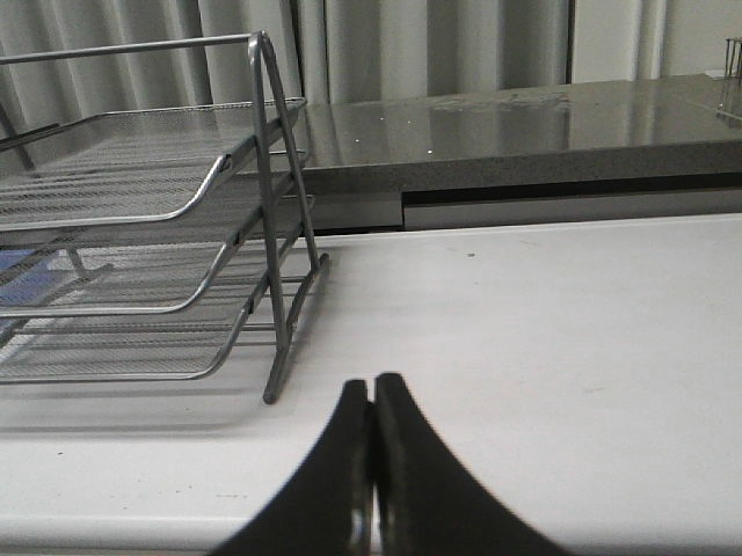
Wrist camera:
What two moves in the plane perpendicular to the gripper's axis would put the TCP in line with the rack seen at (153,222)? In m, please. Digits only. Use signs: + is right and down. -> -0.145, 0.035
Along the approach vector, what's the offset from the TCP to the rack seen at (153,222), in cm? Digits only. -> 26.2
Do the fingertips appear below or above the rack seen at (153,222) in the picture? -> below
